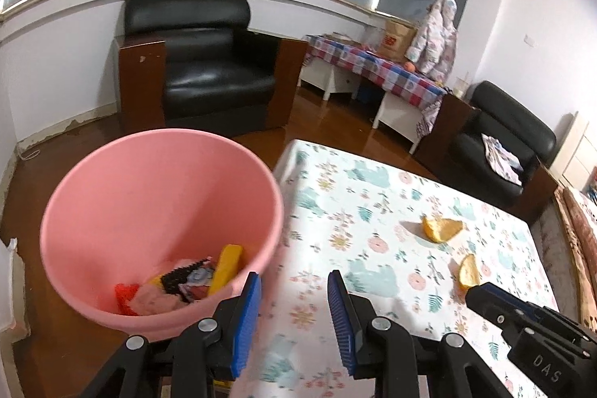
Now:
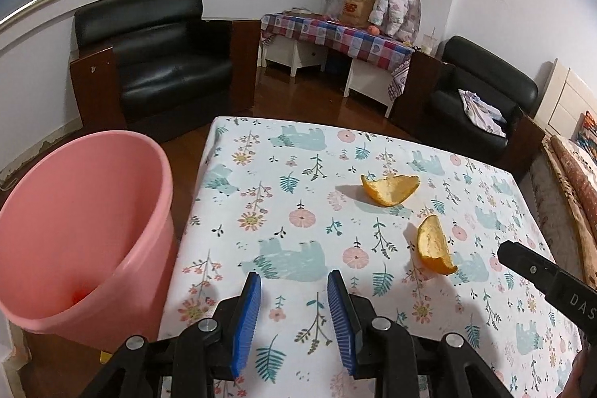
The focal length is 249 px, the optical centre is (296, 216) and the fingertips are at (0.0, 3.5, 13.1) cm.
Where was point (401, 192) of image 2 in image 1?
[448, 232]
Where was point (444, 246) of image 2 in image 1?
[477, 279]
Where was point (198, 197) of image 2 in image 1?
[294, 214]
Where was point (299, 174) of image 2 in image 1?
[371, 206]
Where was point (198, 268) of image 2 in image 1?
[303, 278]
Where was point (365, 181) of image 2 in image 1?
[425, 220]
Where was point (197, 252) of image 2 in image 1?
[301, 263]
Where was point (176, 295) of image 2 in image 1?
[287, 300]
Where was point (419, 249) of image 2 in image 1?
[459, 279]
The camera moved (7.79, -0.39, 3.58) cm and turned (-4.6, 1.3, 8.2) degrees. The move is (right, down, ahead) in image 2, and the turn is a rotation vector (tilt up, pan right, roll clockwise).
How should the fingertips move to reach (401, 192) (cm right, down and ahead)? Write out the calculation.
Same point in image 1: (448, 232)
Lens distortion: too large to triangulate
Estimated depth ≈ 24.7 cm
Right of the camera ≈ 11.3 cm
Down from the camera ≈ -2.6 cm
Offset = (right, down, depth) - fingertips = (11.3, -2.6, 24.7) - (0.0, 3.5, 13.1) = (11.3, -6.1, 11.6) cm
Between the fingers? no
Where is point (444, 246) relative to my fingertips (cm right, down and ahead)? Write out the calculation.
Same point in image 1: (477, 279)
Lens distortion: too large to triangulate
Estimated depth ≈ 20.7 cm
Right of the camera ≈ 14.2 cm
Down from the camera ≈ 2.9 cm
Offset = (right, down, depth) - fingertips = (14.2, 2.9, 20.7) - (0.0, 3.5, 13.1) = (14.2, -0.6, 7.6) cm
Between the fingers? no
